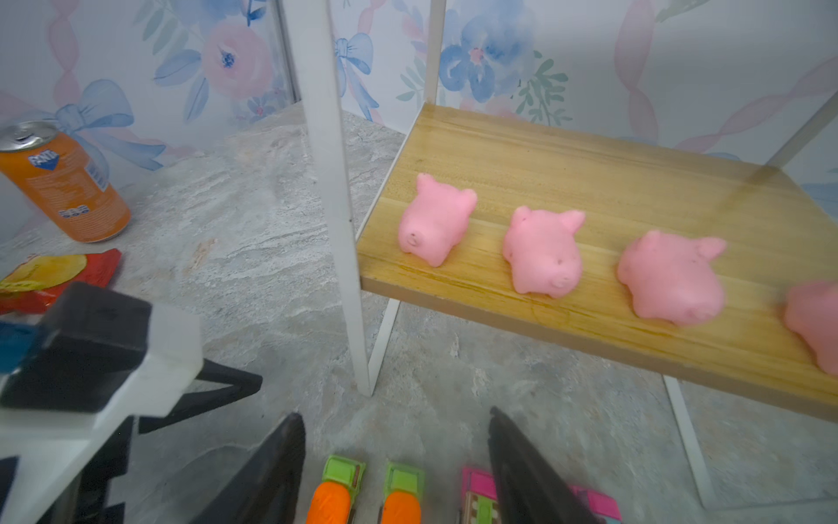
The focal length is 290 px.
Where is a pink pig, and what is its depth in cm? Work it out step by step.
Location: (542, 257)
Endpoints: (539, 292), (546, 210)
Size in pixels = √((546 − 539)² + (292 − 210)²) = 82 px
Real size ≈ 3.8 cm
Distance from the camera = focal length × real size ÷ size in pixels = 290 × 3.8 ÷ 82 = 13.4 cm
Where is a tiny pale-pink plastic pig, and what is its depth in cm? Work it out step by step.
Location: (434, 219)
Endpoints: (421, 257), (448, 185)
Size in pixels = √((448 − 421)² + (257 − 185)²) = 77 px
Real size ≈ 3.8 cm
Distance from the camera = focal length × real size ÷ size in pixels = 290 × 3.8 ÷ 77 = 14.3 cm
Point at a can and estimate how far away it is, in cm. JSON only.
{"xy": [83, 208], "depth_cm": 32.2}
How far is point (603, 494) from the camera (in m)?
0.23
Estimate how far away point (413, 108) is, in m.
0.56
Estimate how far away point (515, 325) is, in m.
0.14
